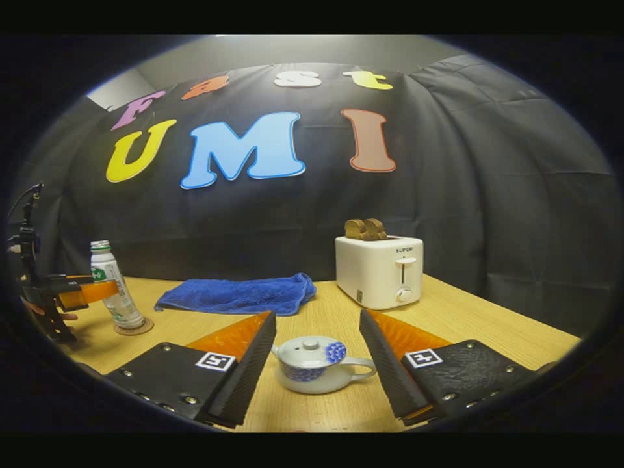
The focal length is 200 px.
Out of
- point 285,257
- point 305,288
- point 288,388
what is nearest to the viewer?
point 288,388

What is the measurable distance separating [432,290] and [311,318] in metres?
0.327

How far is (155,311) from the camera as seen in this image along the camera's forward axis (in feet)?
0.987

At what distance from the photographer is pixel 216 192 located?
0.483 meters

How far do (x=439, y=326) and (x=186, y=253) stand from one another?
66.2 cm

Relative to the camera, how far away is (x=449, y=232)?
0.522 meters

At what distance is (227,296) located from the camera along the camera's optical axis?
375mm

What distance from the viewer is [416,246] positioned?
34.9cm

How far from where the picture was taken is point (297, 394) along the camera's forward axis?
136 millimetres

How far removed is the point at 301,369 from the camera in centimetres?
12.9

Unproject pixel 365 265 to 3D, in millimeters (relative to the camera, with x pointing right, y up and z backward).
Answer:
(104, -68, -368)

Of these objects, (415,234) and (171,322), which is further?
(415,234)

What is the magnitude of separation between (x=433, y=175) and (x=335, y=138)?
0.350m

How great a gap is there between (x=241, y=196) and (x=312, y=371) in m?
0.480

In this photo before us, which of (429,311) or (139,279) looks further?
(139,279)

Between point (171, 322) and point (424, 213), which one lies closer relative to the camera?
point (171, 322)

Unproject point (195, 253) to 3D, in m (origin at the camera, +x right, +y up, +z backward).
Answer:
(-0.340, -0.059, -0.498)

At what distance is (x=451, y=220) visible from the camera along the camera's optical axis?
51.6cm

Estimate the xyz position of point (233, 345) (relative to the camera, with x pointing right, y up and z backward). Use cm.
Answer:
(-4.3, -6.8, -8.4)

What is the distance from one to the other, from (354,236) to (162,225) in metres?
0.570

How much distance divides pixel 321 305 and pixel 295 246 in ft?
0.639

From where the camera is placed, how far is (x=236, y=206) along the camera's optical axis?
1.620 ft

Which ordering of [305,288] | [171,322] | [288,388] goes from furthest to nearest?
[305,288], [171,322], [288,388]
